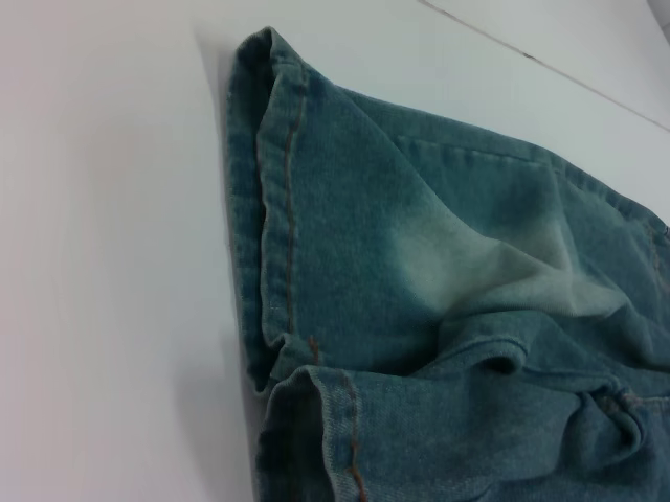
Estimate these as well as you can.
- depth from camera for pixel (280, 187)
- 28.3 centimeters
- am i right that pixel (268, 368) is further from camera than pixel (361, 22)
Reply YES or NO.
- NO
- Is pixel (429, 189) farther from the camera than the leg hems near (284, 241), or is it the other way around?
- pixel (429, 189)
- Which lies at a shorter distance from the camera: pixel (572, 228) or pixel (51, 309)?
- pixel (51, 309)
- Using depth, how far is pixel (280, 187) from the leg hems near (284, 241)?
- 2.7 centimeters
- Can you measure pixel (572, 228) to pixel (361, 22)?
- 19.4 centimeters
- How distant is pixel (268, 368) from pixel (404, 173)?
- 14.0 centimeters
